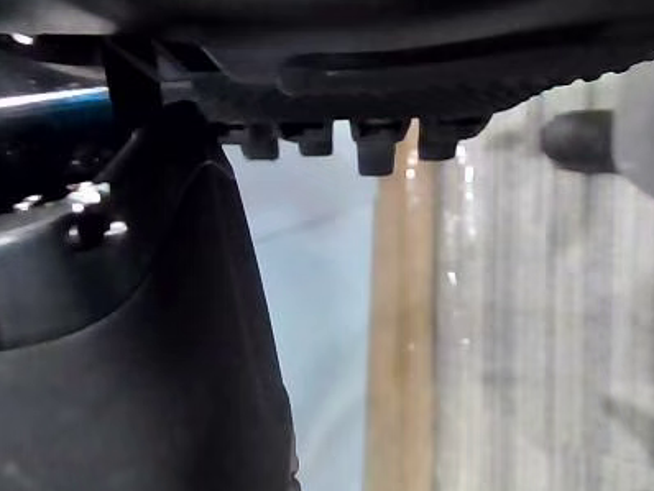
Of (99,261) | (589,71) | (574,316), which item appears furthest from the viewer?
(574,316)

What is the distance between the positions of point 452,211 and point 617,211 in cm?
18.5

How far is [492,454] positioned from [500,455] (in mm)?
10

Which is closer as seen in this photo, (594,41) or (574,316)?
(594,41)

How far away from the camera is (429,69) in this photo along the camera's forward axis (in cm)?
6.5

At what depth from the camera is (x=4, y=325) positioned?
5.0cm

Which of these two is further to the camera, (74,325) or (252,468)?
(252,468)

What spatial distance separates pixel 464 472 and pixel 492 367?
0.522 ft

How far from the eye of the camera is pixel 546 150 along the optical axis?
0.599 meters

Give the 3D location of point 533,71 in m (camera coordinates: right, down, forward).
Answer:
(0.027, -0.023, 0.066)

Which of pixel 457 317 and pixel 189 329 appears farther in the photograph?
pixel 457 317

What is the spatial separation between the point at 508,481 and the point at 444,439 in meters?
0.092

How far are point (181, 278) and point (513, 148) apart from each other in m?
0.634

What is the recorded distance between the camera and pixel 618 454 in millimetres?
657

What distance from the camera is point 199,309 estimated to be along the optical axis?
0.067 meters

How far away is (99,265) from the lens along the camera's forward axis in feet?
0.167

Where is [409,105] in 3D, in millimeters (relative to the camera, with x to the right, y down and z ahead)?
(13, -22, 77)

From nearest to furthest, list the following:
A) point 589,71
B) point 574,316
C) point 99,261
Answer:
point 99,261
point 589,71
point 574,316

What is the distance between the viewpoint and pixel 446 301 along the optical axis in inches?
27.88

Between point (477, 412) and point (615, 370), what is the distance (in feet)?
0.589

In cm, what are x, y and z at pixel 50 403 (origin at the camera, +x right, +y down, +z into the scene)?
(-3.1, 1.8, 5.5)

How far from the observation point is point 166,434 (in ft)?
0.212

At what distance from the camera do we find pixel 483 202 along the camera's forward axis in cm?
66.2
